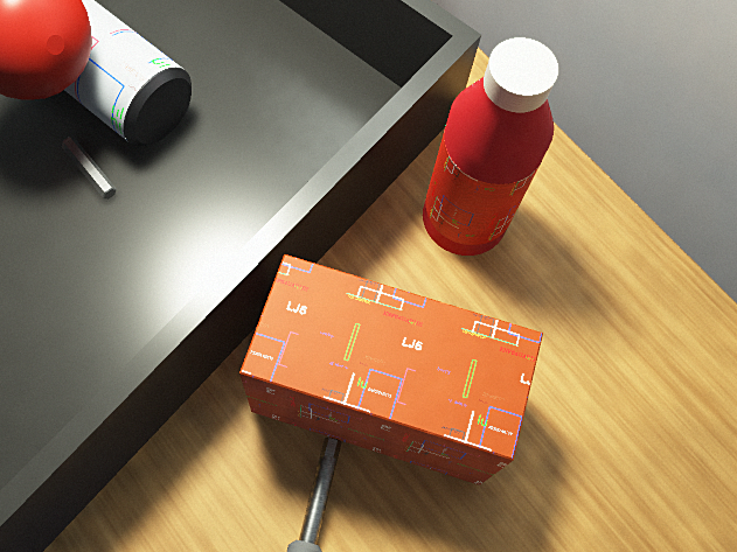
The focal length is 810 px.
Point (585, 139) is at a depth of 64.0 cm.
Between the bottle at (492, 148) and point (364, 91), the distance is 15.9 cm.
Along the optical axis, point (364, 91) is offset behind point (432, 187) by 6.8 cm.
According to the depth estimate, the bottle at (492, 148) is 37.8 cm from the camera.
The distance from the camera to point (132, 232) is 46.6 cm.
